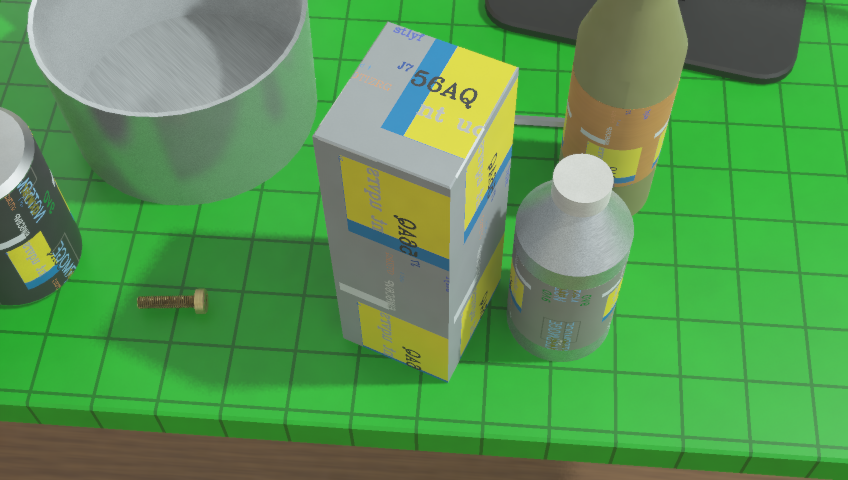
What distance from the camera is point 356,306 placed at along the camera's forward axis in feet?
2.131

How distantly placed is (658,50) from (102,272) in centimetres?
36.1

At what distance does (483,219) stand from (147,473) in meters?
1.005

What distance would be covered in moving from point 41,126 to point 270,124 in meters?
0.176

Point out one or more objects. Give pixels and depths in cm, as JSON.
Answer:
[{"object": "bottle", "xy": [568, 261], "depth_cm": 59.7}]

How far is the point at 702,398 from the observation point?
26.42 inches

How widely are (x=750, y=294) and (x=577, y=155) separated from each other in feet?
0.613

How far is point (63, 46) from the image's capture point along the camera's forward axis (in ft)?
2.488

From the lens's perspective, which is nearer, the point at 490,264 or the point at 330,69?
the point at 490,264

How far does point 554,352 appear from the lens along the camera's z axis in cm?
67.5

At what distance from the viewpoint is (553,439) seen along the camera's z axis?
65.9cm

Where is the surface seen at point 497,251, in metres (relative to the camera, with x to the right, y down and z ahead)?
(0.042, 0.007, 0.668)

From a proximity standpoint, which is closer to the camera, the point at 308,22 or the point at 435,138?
the point at 435,138

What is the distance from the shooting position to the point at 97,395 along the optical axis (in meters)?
0.677

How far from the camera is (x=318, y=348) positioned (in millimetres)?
691

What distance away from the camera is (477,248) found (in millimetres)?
612

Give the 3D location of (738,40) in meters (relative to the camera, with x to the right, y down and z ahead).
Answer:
(0.217, -0.138, 0.802)

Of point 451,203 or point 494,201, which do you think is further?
point 494,201
